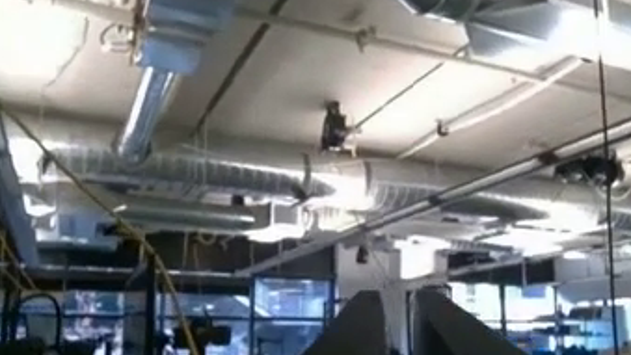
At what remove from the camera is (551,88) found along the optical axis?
4.178m

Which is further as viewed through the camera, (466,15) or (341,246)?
(341,246)

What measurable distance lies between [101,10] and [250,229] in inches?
117.84

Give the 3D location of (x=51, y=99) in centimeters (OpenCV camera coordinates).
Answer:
(-196.1, -57.6, 461.9)

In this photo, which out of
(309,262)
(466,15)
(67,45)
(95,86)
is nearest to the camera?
(466,15)

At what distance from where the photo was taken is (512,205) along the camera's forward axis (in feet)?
17.697

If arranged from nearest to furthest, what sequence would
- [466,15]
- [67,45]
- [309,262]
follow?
[466,15] < [67,45] < [309,262]

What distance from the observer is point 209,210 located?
19.314ft

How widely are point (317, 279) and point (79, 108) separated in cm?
254.6

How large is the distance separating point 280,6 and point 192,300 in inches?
122.41

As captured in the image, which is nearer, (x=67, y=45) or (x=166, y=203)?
(x=67, y=45)

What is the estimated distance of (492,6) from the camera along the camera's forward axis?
2816 mm

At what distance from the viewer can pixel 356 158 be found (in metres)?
5.539

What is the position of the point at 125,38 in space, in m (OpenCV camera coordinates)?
(-1.102, -0.810, 3.619)

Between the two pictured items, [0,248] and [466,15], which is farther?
[0,248]

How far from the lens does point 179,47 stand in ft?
10.804

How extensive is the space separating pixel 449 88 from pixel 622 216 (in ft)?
8.002

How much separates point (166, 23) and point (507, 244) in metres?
3.842

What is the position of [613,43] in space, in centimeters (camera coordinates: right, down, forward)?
(149.4, -67.0, 295.5)

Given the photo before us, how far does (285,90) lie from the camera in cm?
448.3

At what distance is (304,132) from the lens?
17.108 ft

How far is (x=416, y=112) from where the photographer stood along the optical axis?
4717mm

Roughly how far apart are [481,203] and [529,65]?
5.810ft
